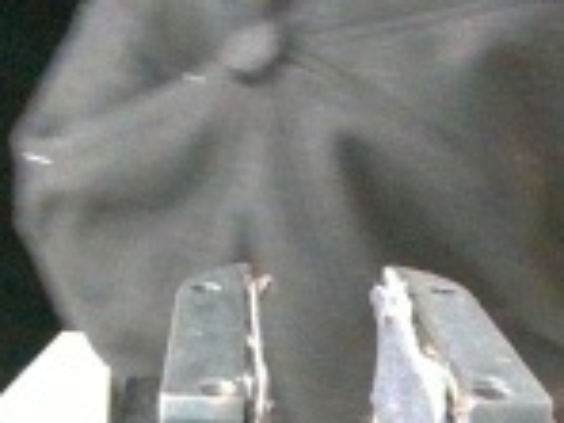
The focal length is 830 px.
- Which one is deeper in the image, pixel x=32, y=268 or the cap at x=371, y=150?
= pixel x=32, y=268
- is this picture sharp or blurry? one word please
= blurry
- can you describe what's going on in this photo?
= a grey fabric cap with a round button on top and seams running out from it fills most of the view. two metal gripper jaws reach in from the bottom, and the background at the left is very dark. there's also a pale, angular object in the bottom left corner.
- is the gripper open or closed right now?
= it's open, with a clear gap between the two jaws.
